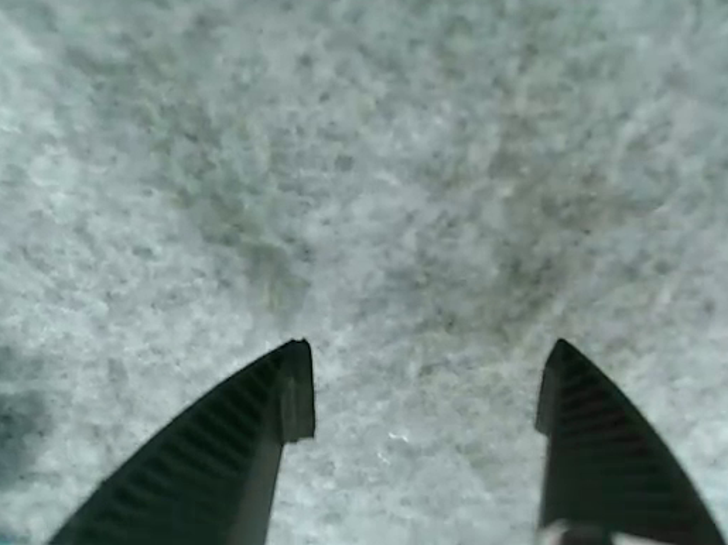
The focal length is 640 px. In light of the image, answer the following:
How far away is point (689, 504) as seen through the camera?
8.6 cm

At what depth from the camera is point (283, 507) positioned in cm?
17.0

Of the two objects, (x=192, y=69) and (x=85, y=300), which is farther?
(x=85, y=300)

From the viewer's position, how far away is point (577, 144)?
4.25 inches

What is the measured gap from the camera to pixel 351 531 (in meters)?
0.182

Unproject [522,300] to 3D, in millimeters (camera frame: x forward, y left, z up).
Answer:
(130, -32, -6)

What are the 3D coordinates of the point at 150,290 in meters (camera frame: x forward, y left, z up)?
(0.119, 0.040, -0.003)

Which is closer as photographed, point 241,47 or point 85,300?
point 241,47

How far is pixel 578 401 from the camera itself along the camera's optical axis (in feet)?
0.359

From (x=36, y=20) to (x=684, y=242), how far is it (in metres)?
0.117

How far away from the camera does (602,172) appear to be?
0.368 ft

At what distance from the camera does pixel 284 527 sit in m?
0.177

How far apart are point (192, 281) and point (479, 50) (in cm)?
6.5

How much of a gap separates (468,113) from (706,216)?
0.053 metres

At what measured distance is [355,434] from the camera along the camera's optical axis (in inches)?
6.04

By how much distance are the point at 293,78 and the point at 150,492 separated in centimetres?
6.2

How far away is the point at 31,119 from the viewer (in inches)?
3.79

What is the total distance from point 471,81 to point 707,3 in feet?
0.117

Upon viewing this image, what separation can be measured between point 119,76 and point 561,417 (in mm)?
87

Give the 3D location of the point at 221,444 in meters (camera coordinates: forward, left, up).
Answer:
(0.096, 0.021, -0.026)

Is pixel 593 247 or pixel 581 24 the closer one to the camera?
pixel 581 24
